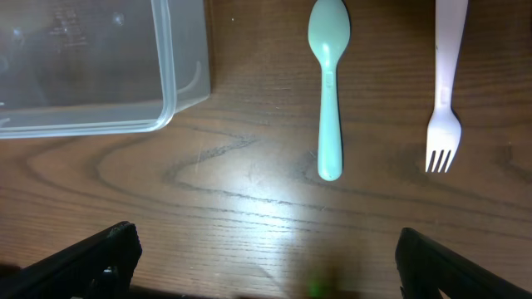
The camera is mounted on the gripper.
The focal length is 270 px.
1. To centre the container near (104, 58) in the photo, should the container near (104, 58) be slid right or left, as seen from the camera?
Right
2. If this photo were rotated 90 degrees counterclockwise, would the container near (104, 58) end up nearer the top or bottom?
Bottom
